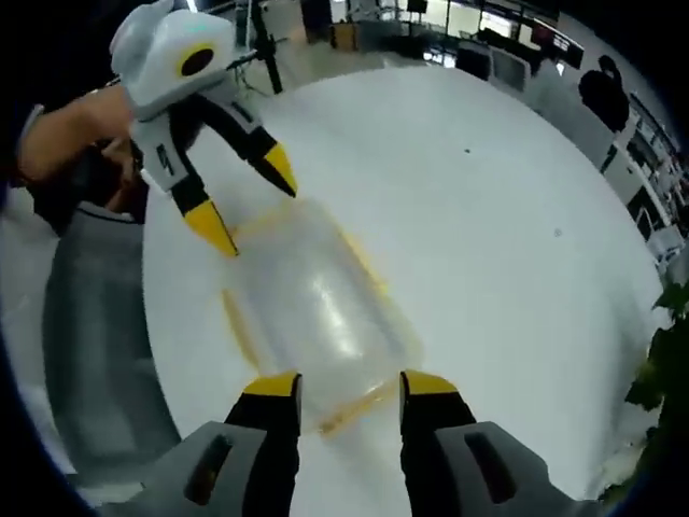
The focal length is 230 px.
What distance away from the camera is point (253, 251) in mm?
262

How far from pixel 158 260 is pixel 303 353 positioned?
0.280m

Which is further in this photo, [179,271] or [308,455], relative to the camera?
[179,271]

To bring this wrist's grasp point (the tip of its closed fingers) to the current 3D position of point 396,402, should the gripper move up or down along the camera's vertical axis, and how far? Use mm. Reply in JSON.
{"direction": "down", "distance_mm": 74}

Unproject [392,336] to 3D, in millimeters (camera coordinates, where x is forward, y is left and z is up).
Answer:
(212, -43, -70)

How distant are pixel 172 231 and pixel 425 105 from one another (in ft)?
1.922

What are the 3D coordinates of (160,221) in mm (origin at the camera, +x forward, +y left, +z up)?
(307, 343, 80)

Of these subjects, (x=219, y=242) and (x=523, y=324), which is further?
(x=523, y=324)

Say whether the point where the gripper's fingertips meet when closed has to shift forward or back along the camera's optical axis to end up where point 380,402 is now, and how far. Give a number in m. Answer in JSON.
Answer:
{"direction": "forward", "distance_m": 0.057}

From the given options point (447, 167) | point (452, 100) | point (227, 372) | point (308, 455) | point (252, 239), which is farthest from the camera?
point (452, 100)

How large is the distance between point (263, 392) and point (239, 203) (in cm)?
29.1

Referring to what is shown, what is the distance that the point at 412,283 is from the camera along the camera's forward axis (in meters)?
0.234

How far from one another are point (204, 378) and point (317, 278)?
17.9cm

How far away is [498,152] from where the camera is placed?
336 mm

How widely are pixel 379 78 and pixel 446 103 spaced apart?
23.9 centimetres

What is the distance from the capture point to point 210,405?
0.183m

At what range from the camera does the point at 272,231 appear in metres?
0.273

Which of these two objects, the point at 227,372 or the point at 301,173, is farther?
the point at 301,173

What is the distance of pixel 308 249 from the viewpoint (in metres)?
0.259

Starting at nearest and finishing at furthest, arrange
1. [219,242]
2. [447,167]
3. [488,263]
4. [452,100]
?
1. [219,242]
2. [488,263]
3. [447,167]
4. [452,100]

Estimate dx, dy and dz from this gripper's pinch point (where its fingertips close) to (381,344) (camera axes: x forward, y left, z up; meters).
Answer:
(0.082, -0.021, -0.021)

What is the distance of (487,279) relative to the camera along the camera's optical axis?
0.753 feet

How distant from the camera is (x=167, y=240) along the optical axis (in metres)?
0.284

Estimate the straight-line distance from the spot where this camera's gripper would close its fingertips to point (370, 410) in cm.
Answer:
9.8

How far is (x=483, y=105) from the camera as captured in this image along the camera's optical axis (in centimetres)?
44.7

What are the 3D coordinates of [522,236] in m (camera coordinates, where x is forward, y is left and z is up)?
(0.252, -0.246, 0.040)

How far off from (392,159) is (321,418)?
1.151 feet
